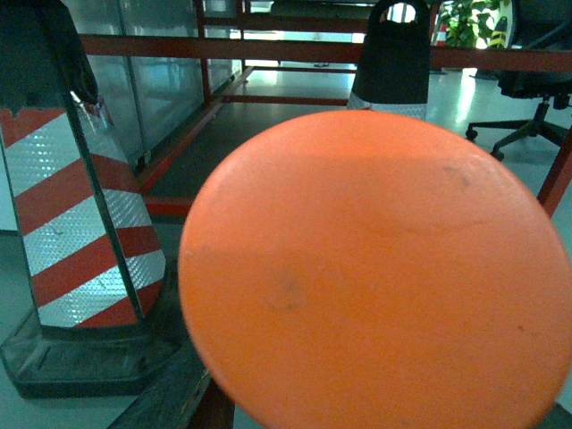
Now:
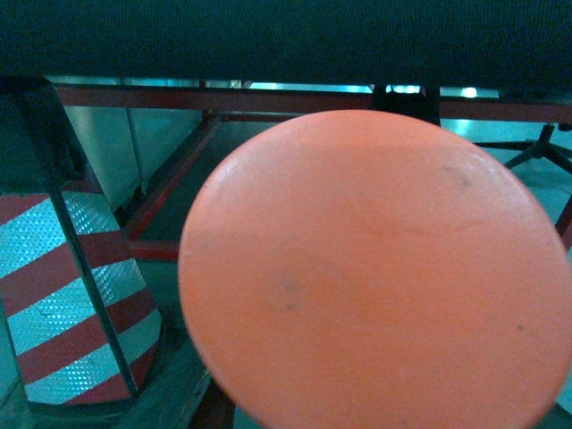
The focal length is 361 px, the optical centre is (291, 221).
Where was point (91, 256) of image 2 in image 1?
[103, 176]
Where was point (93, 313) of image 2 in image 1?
[103, 233]
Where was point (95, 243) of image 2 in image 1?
[106, 165]
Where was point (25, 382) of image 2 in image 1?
[38, 304]
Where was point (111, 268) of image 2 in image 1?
[121, 195]
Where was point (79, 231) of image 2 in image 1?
[91, 150]
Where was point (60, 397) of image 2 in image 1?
[71, 320]
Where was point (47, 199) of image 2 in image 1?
[63, 114]
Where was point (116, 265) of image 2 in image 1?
[125, 195]
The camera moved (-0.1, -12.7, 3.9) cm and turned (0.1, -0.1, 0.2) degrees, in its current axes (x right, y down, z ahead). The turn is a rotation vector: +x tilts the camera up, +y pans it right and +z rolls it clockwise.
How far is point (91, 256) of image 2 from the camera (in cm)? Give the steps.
Same point in image 1: (103, 176)
Lens distortion: small
Corrected for the turn = (103, 176) rotated by (-0.1, 0.1, -0.2) degrees = (104, 177)
Shift in y = 177 - 256 = -79 px
Pixels from centre = 177 - 221 = -44 px
Depth = (focal length × move down - pixels from centre × move ahead) / shift = (361 × (-12.7) - (-44) × 3.9) / (-79) = (-4584.7 - (-171.6)) / (-79) = -4413.1 / (-79) = 55.9 cm
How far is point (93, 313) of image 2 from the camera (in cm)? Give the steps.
Same point in image 1: (103, 233)
Lens distortion: small
Corrected for the turn = (103, 233) rotated by (-0.1, 0.1, -0.2) degrees = (104, 234)
Shift in y = 234 - 313 = -79 px
Pixels from centre = 234 - 221 = 13 px
Depth = (focal length × move down - pixels from centre × move ahead) / shift = (361 × (-12.7) - 13 × 3.9) / (-79) = (-4584.7 - 50.7) / (-79) = -4635.4 / (-79) = 58.7 cm
